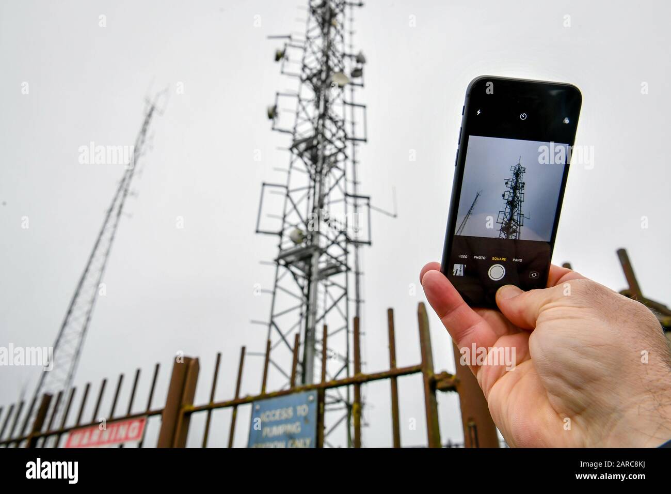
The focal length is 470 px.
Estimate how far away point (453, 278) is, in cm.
27.4
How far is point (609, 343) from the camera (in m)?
0.210
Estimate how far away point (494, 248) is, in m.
0.277
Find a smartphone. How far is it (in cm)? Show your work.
Location: (507, 185)
Edges: (483, 306), (529, 82)
Size in pixels = √((529 - 483)² + (306 - 82)²) = 229 px
Actual size ≈ 13.2 cm
Depth = focal length · actual size / size in pixels = 470 · 13.2 / 229 = 27.1 cm
